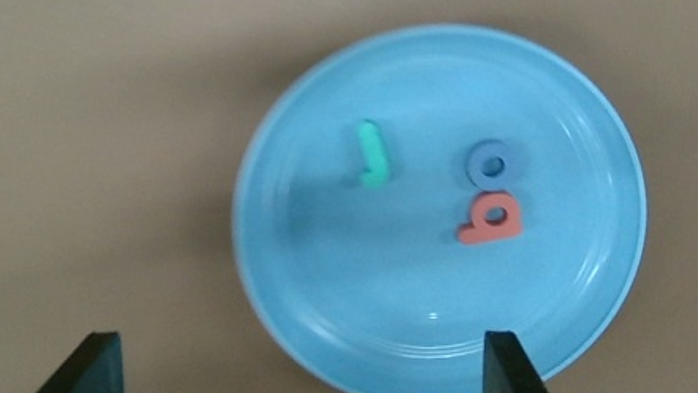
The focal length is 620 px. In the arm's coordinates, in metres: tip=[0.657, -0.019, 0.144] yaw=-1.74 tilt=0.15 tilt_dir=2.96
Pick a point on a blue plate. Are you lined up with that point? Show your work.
Blue plate: pixel (358, 189)
Going straight down, the gripper lands at: (323, 170)
Offset right in the picture ≈ 0.017 m
Offset up in the picture ≈ -0.011 m
Picture right, in the arm's axes = (cos(yaw), sin(yaw)) = (cos(-1.74), sin(-1.74)) = (-0.168, -0.986)
Picture up, in the arm's axes = (-sin(yaw), cos(yaw)) = (0.986, -0.168)
Move = offset right * picture right + offset up * picture up = 0.017 * (-0.168, -0.986) + (-0.011) * (0.986, -0.168) = (-0.014, -0.015) m
Target = tip + move = (0.657, -0.019) + (-0.014, -0.015) = (0.643, -0.034) m
Distance to move = sqrt((-0.014)^2 + (-0.015)^2) = 0.021 m
Lined up (within 0.02 m)? 0.021 >= 0.02, so no
